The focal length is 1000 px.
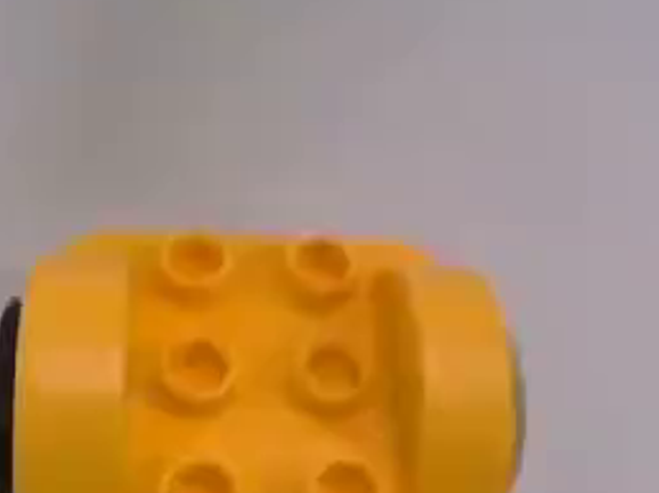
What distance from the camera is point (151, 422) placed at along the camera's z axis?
4.43 inches

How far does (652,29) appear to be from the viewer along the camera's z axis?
0.218 meters

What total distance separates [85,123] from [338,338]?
7.3 centimetres

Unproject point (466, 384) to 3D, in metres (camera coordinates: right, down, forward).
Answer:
(0.015, 0.016, 0.112)

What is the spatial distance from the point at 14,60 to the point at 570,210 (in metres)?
0.102

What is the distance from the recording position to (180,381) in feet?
0.375

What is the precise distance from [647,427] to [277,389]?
66 mm

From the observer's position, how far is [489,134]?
0.187 meters

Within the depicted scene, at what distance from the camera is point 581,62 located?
0.206 meters

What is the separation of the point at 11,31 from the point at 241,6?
0.143 feet

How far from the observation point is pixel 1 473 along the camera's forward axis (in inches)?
4.49

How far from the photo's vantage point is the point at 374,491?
11.0cm

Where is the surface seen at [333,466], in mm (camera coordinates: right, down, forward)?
(0, 25, 110)

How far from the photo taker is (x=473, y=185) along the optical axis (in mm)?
179

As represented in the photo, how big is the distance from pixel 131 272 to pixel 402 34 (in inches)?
3.94

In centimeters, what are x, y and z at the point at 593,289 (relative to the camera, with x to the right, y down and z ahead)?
(4.4, 0.7, 16.8)

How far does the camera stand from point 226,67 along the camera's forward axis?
0.186 m

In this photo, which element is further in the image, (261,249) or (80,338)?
(261,249)

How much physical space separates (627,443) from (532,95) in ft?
0.248
